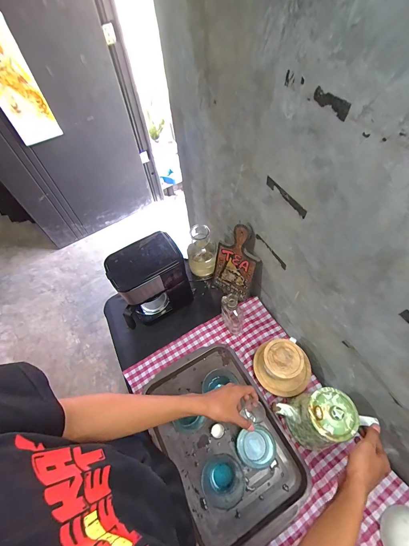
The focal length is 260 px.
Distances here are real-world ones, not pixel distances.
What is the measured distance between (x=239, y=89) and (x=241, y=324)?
62.3cm

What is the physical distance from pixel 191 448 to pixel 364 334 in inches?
20.11

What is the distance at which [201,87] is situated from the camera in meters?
0.62

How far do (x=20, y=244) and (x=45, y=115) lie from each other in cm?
109.4

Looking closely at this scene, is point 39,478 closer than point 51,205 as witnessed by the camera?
Yes

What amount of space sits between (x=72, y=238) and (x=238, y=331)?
1.67 meters

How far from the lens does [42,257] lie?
194.7 centimetres

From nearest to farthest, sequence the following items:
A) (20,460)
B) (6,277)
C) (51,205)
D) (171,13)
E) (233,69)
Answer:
(20,460) → (233,69) → (171,13) → (51,205) → (6,277)

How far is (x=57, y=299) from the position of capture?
5.737ft

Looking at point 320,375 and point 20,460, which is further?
point 320,375

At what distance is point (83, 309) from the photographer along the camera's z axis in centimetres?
170.0

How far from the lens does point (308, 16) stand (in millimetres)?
321

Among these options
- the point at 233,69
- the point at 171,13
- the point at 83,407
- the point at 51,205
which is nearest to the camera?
the point at 83,407

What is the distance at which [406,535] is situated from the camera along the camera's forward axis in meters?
0.50

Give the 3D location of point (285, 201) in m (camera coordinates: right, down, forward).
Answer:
(0.165, -0.146, 0.519)

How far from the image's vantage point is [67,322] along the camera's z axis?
1656mm

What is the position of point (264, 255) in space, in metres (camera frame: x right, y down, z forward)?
(0.165, -0.047, 0.700)

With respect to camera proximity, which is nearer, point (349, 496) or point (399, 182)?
point (399, 182)

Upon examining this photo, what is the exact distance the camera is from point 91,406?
399 millimetres

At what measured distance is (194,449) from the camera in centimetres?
66.5

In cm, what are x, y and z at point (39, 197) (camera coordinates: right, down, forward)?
(-100.7, -46.1, 156.4)

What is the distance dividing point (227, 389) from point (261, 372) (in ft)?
0.71

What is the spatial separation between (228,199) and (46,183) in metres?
1.31
